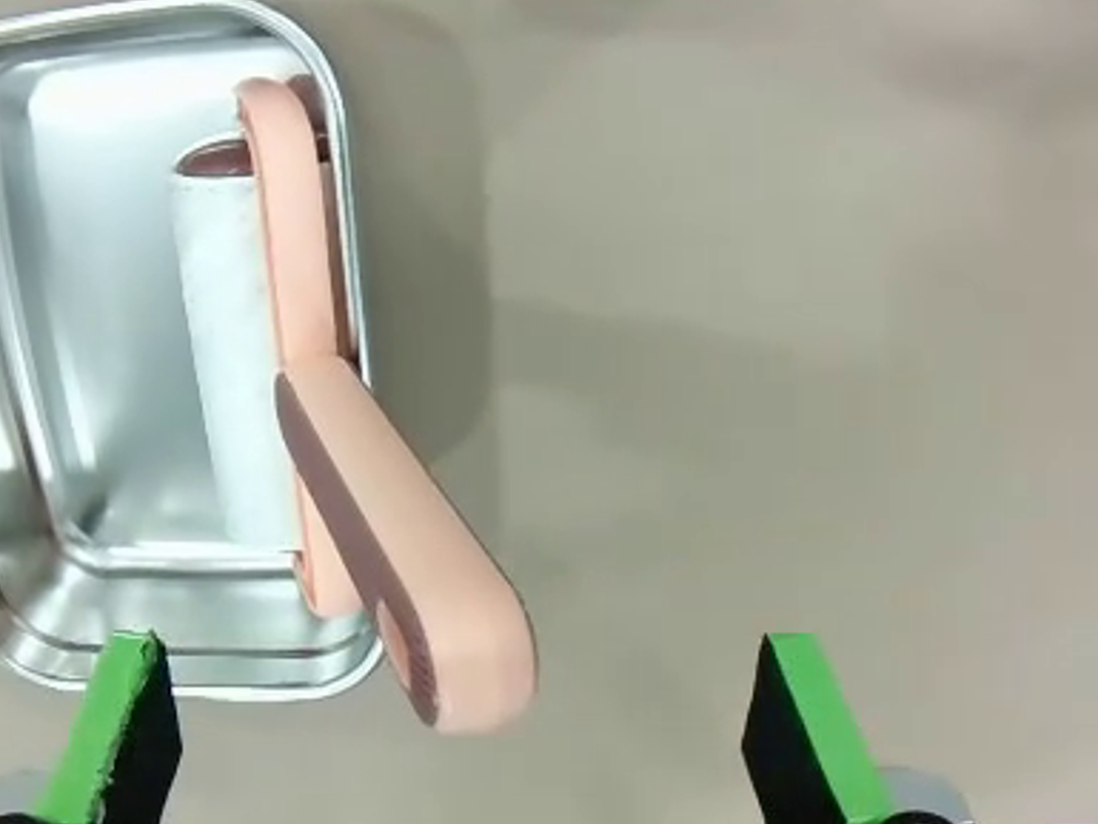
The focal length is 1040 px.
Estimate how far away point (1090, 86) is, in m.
0.251
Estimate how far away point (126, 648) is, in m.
0.126
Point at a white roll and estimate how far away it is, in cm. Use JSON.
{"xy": [223, 260], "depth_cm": 23.3}
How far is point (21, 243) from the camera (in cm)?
28.0
